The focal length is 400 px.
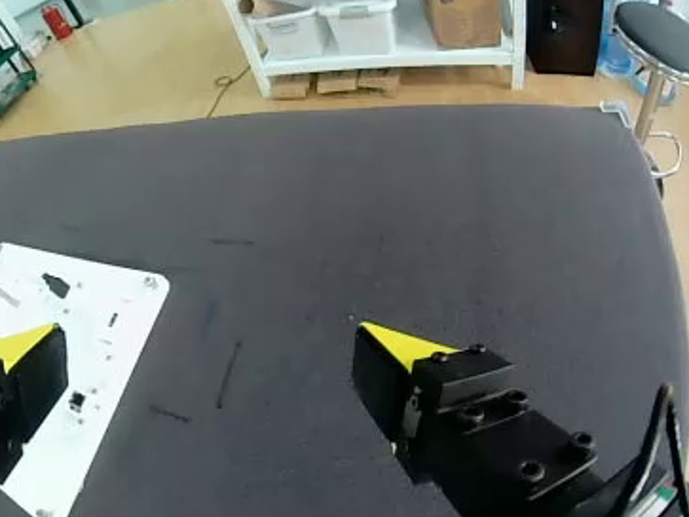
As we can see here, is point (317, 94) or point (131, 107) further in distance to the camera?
point (131, 107)

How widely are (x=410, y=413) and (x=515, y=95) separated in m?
1.509

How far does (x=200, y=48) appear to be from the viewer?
1889mm

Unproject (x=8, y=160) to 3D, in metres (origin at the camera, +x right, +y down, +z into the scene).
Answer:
(-0.595, -0.161, 0.521)

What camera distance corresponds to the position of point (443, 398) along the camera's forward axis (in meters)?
0.076

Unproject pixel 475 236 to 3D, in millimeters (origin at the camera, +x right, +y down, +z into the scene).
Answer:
(109, -14, 321)

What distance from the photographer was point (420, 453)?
8.1 cm

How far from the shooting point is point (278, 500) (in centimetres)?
23.6

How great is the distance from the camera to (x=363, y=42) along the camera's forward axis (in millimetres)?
1311

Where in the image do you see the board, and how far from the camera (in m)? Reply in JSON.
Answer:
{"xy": [88, 320], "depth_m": 0.318}

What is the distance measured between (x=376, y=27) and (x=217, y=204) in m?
1.164

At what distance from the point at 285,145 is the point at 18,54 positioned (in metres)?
3.297

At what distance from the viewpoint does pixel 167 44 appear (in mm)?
2008

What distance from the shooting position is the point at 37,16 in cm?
249.9

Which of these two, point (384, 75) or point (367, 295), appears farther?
point (384, 75)

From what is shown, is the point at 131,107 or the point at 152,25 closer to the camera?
the point at 131,107

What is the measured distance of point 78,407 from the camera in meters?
0.271

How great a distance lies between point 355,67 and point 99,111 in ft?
4.601
